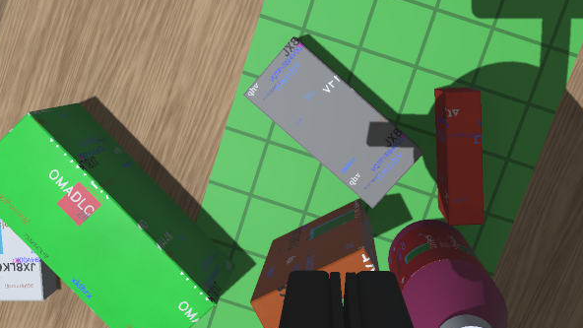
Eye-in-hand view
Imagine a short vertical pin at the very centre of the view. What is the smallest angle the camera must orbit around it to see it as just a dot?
Approx. 11 degrees.
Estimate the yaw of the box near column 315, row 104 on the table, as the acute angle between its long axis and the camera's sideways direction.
Approx. 41 degrees.
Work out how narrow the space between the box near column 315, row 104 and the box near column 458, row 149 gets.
Approx. 1.2 cm.
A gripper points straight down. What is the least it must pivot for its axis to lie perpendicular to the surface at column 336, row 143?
Approx. 0 degrees.
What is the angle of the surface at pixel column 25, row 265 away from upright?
Approx. 90 degrees.
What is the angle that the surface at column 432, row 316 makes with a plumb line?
Approx. 27 degrees.
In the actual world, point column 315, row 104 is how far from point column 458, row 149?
Approx. 8.9 cm.
